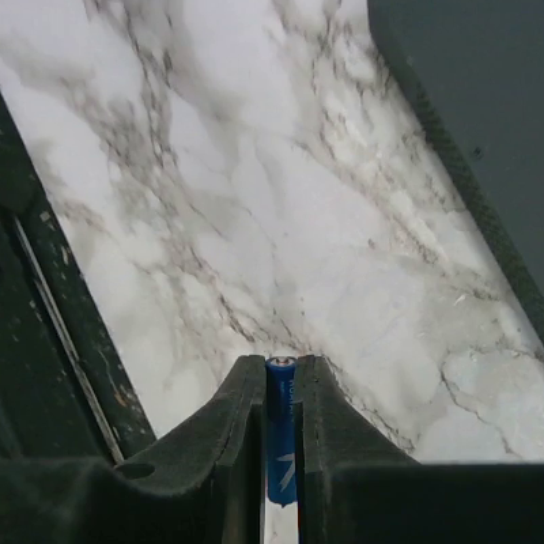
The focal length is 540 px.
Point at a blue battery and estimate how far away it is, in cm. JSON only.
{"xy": [280, 367], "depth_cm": 13.5}
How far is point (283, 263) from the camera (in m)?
0.28
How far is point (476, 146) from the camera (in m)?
0.23
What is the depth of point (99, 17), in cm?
32.3
